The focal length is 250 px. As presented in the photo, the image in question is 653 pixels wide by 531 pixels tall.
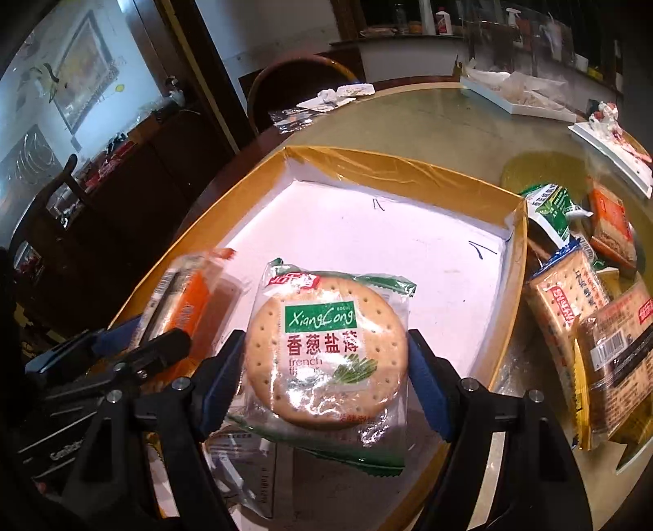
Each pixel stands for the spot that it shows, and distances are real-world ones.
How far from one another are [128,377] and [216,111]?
1.489m

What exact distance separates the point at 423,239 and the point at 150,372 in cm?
19.4

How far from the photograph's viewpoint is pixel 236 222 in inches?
8.89

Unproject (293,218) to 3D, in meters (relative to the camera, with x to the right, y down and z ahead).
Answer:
(-0.028, -0.047, 0.224)

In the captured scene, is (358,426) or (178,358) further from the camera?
(178,358)

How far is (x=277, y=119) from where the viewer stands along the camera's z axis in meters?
0.508

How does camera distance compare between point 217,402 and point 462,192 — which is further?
point 462,192

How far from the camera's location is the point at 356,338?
0.103 metres

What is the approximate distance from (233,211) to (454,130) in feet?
1.143

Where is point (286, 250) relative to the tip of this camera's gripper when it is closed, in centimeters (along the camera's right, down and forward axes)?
(-3.1, -5.2, 7.3)

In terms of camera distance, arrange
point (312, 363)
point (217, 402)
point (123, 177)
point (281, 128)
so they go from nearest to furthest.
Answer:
point (217, 402) → point (312, 363) → point (281, 128) → point (123, 177)

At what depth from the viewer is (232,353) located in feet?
0.308

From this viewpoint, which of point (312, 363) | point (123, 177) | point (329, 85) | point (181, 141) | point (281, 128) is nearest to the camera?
point (312, 363)

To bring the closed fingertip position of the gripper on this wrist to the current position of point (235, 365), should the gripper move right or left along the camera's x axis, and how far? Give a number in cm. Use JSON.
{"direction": "left", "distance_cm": 3.8}

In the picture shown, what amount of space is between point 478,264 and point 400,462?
133 mm

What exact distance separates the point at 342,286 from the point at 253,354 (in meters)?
0.052

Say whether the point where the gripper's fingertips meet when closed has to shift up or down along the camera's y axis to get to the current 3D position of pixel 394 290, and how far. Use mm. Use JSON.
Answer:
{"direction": "up", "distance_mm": 26}

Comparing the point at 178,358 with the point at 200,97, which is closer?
the point at 178,358

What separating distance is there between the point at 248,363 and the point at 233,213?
15.9 cm

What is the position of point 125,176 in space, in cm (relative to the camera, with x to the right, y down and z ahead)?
(-76.8, -36.3, 69.7)

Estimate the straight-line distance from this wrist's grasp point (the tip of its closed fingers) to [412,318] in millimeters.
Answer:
54

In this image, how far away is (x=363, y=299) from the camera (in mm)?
115

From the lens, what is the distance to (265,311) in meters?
0.116

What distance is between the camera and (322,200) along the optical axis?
0.228 m

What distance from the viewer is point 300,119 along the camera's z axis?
0.465 m

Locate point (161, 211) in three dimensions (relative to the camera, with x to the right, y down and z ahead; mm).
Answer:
(-692, -250, 892)

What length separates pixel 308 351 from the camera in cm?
10.2
